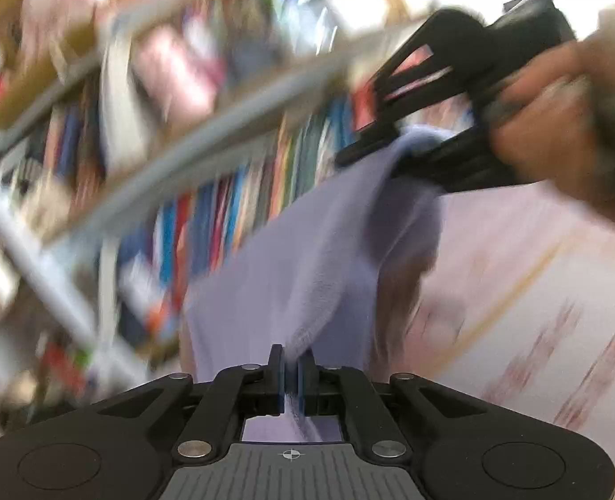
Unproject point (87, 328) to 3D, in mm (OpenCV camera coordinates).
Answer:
(-376, 129, 467)

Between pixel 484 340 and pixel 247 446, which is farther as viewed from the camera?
pixel 484 340

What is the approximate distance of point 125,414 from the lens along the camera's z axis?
0.066m

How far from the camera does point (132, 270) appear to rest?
504 mm

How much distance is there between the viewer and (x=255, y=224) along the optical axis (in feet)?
1.984

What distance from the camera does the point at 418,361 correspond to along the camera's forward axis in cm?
26.9

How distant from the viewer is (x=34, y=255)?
41.6cm

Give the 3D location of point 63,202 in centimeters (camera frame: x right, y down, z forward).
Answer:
(-40.0, -8.6, 43.7)

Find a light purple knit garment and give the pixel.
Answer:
(291, 267)

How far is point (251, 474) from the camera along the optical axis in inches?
1.95

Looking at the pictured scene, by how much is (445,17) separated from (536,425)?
16.9 cm

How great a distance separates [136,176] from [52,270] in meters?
0.229

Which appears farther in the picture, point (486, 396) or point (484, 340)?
point (484, 340)

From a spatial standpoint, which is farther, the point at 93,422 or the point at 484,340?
the point at 484,340

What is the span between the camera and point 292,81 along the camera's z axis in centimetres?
57.8

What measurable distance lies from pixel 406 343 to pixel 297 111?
492 mm

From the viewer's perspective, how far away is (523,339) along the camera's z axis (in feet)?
0.739

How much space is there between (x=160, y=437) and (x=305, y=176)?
1.867 feet
